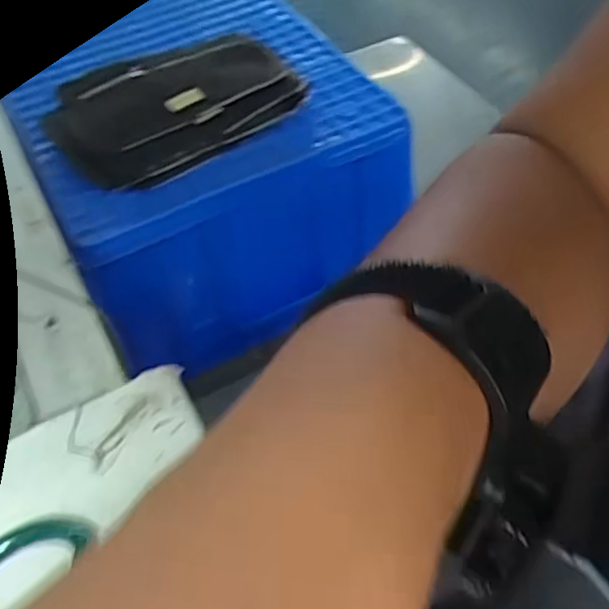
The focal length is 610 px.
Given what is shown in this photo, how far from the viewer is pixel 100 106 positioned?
51.5 cm

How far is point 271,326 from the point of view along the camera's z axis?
0.65m

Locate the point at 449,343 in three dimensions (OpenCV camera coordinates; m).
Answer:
(0.031, 0.008, 0.131)

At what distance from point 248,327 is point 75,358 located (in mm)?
294

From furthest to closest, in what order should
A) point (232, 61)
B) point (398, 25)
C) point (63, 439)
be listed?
point (398, 25)
point (232, 61)
point (63, 439)

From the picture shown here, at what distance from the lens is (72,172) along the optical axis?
0.51 meters

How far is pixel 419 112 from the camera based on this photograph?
0.97 meters

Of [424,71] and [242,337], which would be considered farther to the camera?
[424,71]

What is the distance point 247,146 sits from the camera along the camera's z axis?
1.738 feet

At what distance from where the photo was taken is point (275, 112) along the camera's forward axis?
20.95 inches

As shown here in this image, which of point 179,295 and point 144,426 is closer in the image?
point 144,426

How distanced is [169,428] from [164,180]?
27.6 cm

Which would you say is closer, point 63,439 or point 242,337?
point 63,439

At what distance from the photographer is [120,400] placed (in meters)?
0.30

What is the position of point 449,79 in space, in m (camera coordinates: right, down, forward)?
(0.214, -0.333, 0.906)

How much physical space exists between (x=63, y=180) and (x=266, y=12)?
311 millimetres

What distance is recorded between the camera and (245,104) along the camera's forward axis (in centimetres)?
52.4

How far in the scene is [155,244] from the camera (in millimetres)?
536

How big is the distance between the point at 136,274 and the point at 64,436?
0.28m

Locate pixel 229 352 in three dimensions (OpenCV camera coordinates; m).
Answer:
(-0.080, 0.051, 0.649)

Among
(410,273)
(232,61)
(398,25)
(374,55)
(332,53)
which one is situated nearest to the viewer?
(410,273)

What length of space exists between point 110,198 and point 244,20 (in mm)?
287

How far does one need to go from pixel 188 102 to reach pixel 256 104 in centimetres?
5.8
